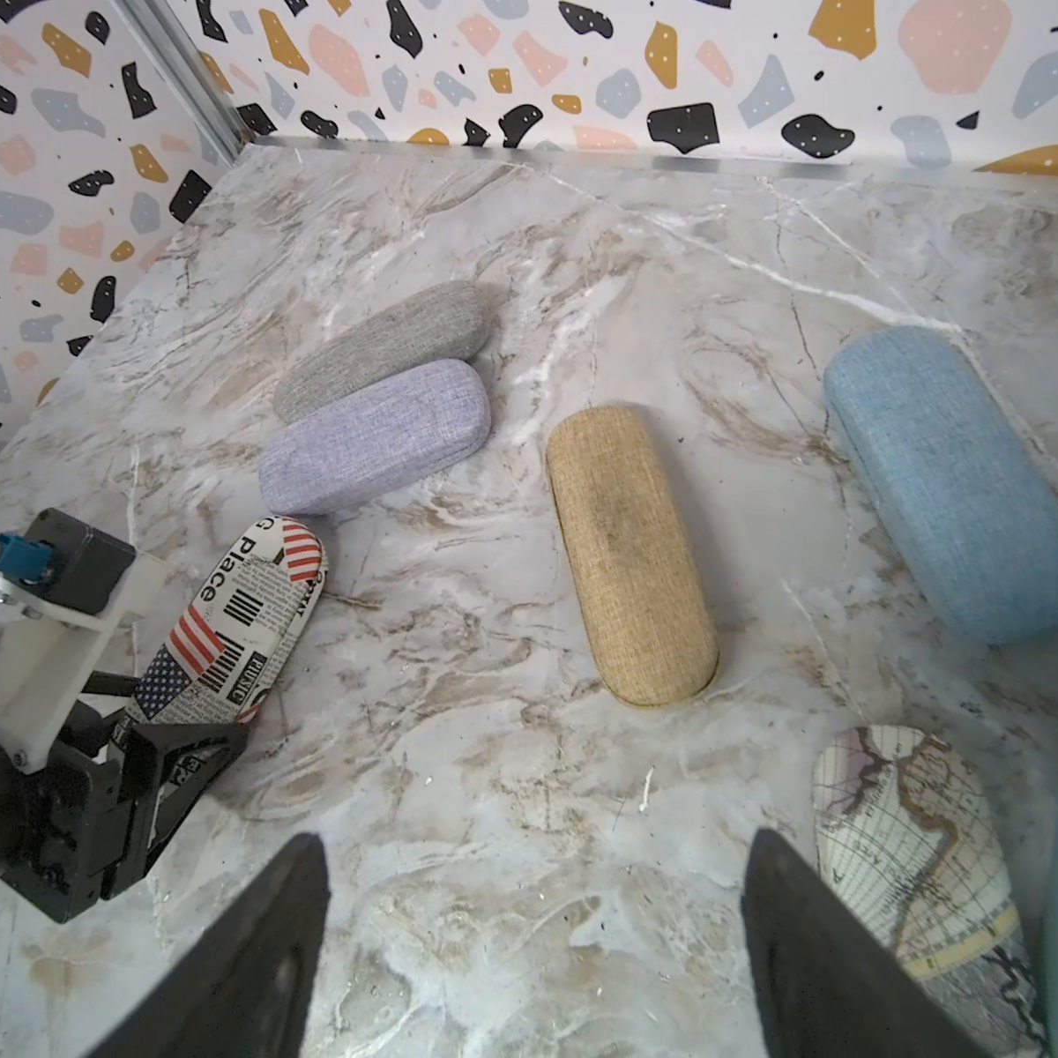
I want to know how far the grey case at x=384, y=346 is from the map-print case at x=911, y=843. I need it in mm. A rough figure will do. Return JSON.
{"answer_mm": 373}

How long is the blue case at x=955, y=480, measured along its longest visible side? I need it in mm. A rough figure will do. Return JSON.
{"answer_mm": 154}

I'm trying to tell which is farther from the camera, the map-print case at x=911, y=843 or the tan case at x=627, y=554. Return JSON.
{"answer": "tan case"}

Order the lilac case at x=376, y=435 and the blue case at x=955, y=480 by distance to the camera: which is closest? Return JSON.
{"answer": "blue case"}

